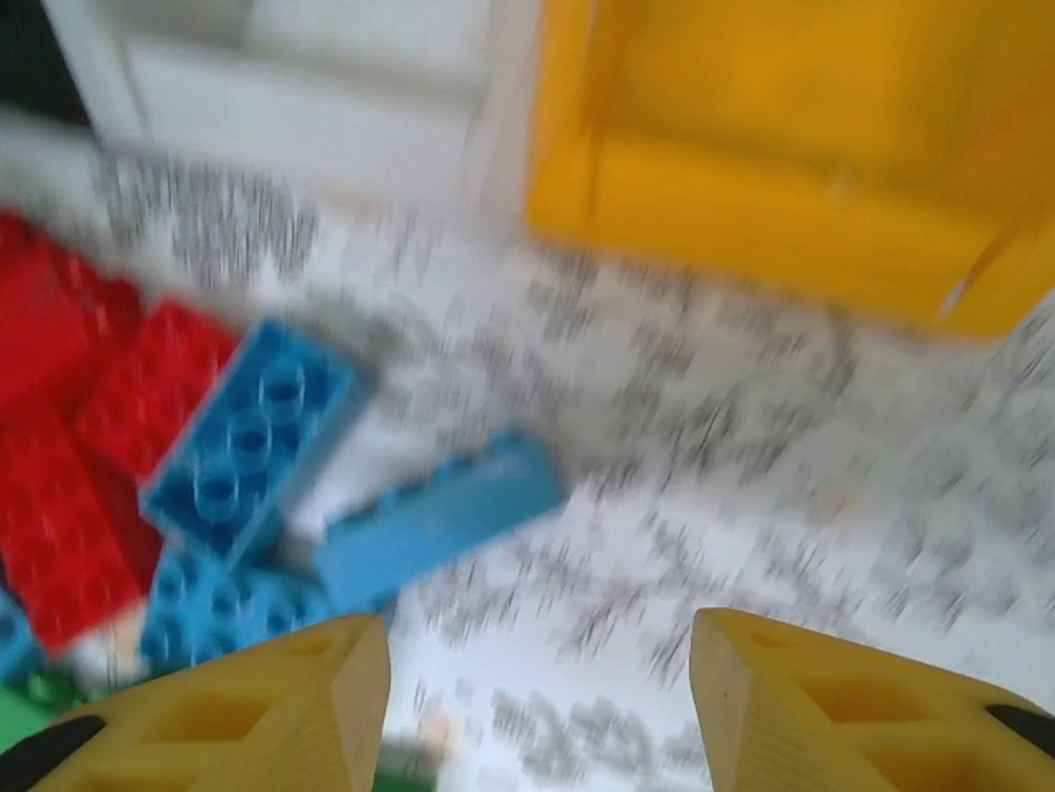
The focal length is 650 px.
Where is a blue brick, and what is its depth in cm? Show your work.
Pixel: (284, 403)
Endpoints: (192, 543), (319, 345)
Span in the image = sqrt((319 - 192)^2 + (543 - 345)^2) = 235 px
Actual span ≈ 6.4 cm
Distance from the camera = focal length * actual span / span in the image = 650 * 6.4 / 235 = 17.7 cm
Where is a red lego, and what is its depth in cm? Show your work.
Pixel: (134, 416)
Endpoints: (104, 458), (202, 315)
Span in the image = sqrt((202 - 104)^2 + (458 - 315)^2) = 173 px
Actual span ≈ 4.9 cm
Distance from the camera = focal length * actual span / span in the image = 650 * 4.9 / 173 = 18.4 cm
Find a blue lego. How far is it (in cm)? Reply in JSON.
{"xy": [210, 611], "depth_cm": 17.1}
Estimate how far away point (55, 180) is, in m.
0.209
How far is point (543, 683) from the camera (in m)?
0.184
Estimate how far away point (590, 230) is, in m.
0.158
